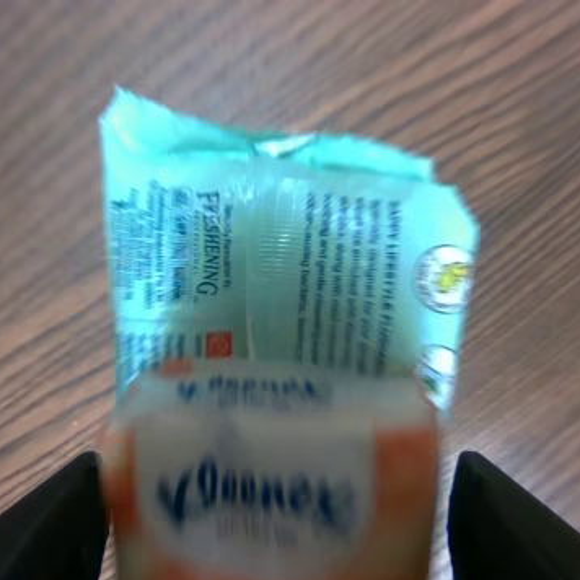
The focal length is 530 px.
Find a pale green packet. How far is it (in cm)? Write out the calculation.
Location: (292, 241)
Endpoints: (108, 239), (473, 258)
Apparent size = √((473 - 108)² + (258 - 239)²) = 365 px
Actual size ≈ 7.1 cm
Depth = focal length · actual size / apparent size = 530 · 7.1 / 365 = 10.3 cm
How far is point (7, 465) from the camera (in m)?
0.212
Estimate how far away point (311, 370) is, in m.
0.094
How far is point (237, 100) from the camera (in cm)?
20.3
